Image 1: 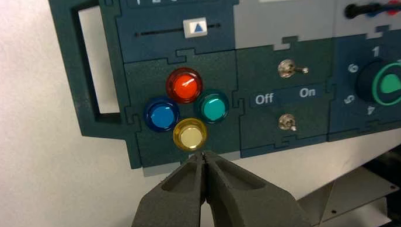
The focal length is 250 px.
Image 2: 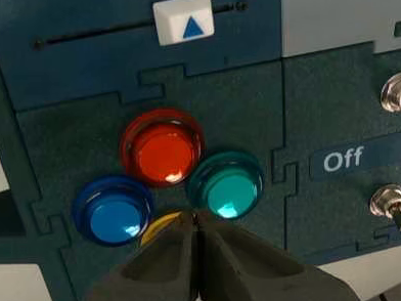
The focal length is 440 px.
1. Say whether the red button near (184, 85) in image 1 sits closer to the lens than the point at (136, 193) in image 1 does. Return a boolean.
True
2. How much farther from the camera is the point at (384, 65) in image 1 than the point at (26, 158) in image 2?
8.9 cm.
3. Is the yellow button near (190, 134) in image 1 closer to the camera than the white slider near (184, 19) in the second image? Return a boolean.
False
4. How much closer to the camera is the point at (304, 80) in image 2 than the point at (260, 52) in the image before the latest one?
6.1 cm.
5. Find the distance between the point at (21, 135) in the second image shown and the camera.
15.4 cm.
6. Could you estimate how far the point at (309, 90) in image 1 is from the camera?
25.6 cm.
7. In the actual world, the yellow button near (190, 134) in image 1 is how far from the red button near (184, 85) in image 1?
4.6 cm.
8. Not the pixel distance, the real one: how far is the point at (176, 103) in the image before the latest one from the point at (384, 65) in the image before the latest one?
20.0 cm.
